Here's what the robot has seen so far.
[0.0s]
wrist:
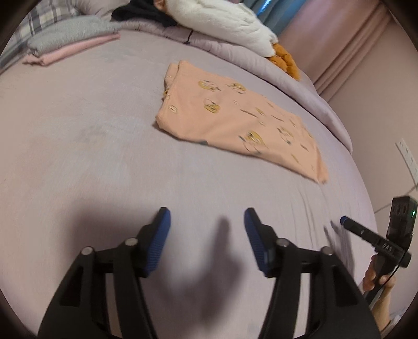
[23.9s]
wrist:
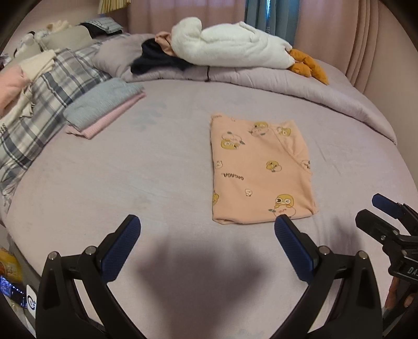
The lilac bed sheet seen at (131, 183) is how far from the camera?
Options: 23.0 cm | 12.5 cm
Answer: 23.0 cm
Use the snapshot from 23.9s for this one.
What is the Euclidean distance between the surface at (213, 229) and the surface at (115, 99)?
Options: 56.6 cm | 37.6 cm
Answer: 37.6 cm
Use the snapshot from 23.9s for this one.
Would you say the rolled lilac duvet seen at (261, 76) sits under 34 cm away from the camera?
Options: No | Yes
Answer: No
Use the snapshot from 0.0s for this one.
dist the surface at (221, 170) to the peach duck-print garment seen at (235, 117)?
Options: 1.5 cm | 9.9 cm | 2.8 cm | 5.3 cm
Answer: 9.9 cm
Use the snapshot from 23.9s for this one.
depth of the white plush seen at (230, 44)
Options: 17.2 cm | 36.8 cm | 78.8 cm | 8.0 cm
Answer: 36.8 cm
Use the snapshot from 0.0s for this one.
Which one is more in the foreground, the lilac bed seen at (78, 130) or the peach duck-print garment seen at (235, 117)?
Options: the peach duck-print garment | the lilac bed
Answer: the lilac bed
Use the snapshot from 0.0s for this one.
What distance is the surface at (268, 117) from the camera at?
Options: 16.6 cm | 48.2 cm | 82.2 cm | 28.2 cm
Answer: 28.2 cm
